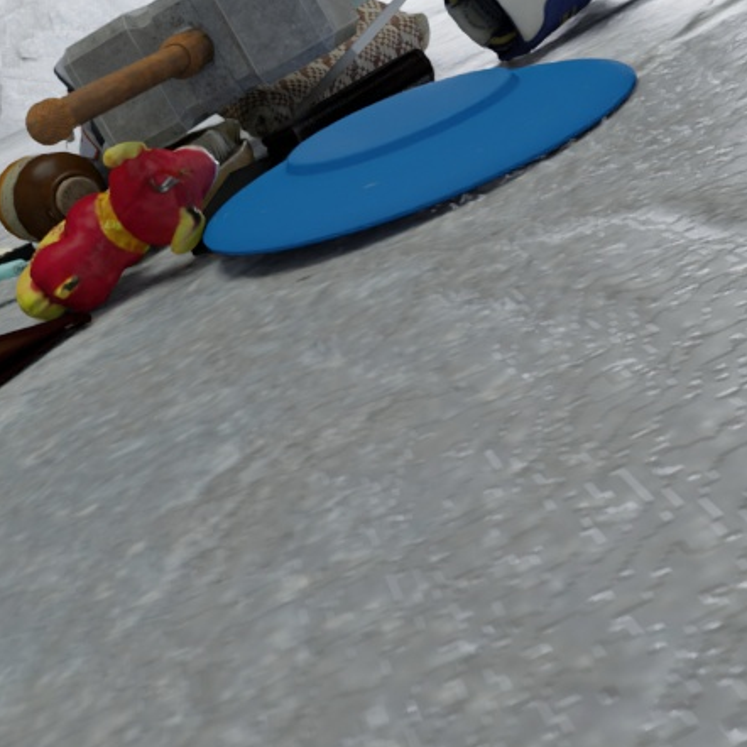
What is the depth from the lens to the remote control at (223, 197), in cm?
89.8
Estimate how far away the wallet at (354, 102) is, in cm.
100.5
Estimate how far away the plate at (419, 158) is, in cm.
76.6
